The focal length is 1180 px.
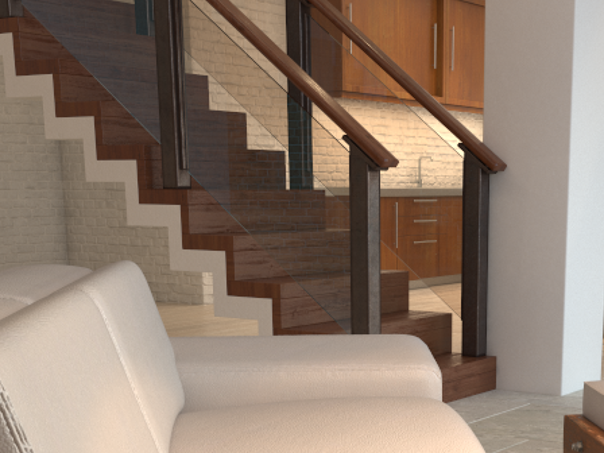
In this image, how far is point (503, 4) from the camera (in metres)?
5.53

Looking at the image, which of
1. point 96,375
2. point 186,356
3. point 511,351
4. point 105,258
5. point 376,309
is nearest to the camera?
point 96,375

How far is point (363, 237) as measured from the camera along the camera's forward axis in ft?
15.8

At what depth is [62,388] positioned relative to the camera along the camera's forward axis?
5.50 feet

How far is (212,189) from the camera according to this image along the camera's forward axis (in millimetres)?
5359

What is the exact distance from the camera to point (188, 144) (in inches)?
214

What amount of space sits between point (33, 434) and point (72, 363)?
0.37 metres

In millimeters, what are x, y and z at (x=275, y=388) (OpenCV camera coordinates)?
(-73, 416, 3086)

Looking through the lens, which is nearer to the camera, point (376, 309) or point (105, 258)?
point (376, 309)

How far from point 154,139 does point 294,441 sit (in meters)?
3.63

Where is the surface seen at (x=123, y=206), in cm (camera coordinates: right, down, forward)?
(-146, -13, 1029)

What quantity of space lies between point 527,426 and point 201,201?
1.79 m

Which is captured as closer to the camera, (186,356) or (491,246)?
(186,356)

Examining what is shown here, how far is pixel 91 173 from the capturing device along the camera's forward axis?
18.8ft

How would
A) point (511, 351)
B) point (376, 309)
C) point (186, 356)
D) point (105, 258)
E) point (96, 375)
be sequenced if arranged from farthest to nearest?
point (105, 258) → point (511, 351) → point (376, 309) → point (186, 356) → point (96, 375)

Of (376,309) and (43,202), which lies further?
(43,202)

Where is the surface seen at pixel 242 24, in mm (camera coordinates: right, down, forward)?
(-229, -788, 5162)

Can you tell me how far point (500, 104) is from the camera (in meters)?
5.55

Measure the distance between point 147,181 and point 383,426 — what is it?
3.19m

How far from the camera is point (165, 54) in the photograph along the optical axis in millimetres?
5437

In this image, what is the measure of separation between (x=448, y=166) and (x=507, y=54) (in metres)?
0.55

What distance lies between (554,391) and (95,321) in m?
3.64

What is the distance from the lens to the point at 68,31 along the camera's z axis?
5.85 meters
